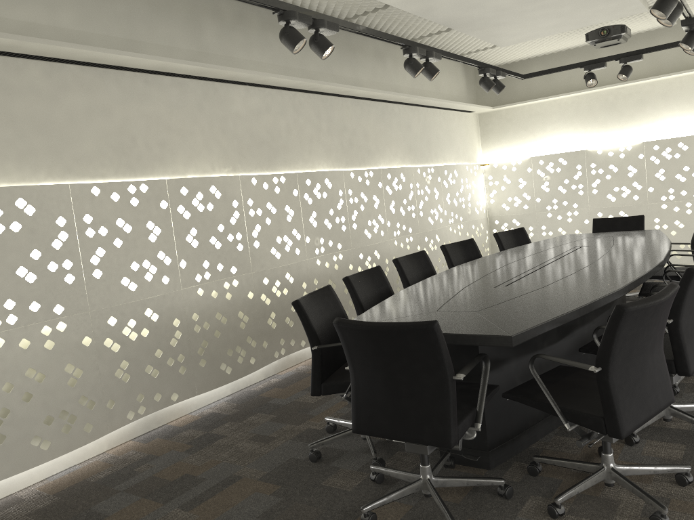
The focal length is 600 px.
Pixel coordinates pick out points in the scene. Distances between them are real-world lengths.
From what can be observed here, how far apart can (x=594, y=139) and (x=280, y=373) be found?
458 cm

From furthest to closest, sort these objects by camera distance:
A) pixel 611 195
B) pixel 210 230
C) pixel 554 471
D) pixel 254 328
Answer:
pixel 611 195
pixel 254 328
pixel 210 230
pixel 554 471

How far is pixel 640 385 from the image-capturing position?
2015 mm

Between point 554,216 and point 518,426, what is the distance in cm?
481

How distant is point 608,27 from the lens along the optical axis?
202 inches

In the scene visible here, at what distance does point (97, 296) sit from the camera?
3.10 m

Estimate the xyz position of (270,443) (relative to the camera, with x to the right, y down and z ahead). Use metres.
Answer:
(-0.39, 0.93, 3.04)

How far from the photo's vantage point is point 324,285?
15.4ft

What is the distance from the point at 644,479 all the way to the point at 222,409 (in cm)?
232

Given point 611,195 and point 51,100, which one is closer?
point 51,100

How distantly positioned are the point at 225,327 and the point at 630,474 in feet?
8.07

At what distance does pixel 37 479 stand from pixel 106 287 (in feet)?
3.19

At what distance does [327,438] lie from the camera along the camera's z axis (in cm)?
280

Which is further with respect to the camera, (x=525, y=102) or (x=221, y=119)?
(x=525, y=102)

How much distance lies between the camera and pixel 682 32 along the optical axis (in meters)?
6.08

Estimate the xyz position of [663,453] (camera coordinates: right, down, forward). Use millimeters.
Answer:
(1297, 794, 2465)

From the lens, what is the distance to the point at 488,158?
293 inches

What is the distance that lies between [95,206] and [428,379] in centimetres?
204

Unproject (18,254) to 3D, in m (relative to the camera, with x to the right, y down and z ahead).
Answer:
(-1.52, -0.03, 2.79)

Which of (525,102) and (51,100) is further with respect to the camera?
(525,102)

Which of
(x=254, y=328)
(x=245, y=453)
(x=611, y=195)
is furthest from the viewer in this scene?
(x=611, y=195)

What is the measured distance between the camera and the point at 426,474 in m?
2.26

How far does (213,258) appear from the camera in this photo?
12.4ft
